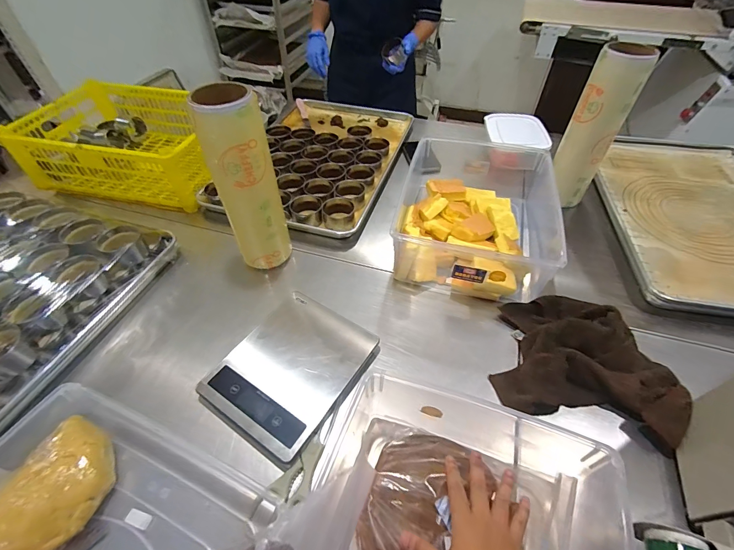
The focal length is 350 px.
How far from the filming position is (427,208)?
0.738 meters

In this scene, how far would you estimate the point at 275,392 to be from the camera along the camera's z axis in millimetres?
509

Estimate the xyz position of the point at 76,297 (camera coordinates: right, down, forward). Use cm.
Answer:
(-46.0, 3.6, 55.7)

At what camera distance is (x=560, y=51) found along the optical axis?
2.126m

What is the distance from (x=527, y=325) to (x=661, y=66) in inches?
75.71

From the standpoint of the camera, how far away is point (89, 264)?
0.596 metres

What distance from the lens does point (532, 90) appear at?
7.906 feet

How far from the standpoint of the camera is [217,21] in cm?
212.2

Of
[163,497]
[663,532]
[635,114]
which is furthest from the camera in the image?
[635,114]

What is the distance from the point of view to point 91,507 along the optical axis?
412 millimetres

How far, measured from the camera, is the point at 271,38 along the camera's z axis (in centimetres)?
212.5

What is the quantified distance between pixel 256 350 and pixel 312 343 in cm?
8.7

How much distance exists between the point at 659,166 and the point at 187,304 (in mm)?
1174

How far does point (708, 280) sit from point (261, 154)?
0.849 m

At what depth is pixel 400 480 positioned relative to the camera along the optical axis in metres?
0.431

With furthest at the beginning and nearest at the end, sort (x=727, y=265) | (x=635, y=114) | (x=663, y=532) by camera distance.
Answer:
(x=635, y=114) → (x=727, y=265) → (x=663, y=532)

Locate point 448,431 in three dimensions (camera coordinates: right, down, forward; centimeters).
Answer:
(11.3, 21.7, 48.7)

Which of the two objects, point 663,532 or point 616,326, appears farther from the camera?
point 616,326

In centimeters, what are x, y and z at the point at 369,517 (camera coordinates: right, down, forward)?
(0.3, 28.1, 40.8)

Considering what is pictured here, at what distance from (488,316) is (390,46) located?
0.890m

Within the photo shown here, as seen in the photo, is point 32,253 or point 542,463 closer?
point 542,463

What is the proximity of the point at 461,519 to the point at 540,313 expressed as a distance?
0.369m

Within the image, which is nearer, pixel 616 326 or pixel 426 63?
pixel 616 326
